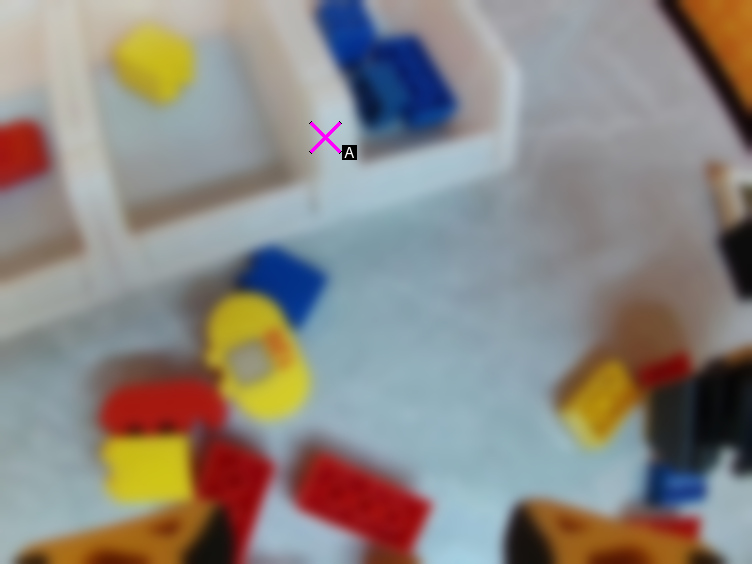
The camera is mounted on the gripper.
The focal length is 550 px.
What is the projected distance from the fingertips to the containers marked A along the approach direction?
7.7 in.
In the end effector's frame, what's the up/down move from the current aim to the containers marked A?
0.5 in up.
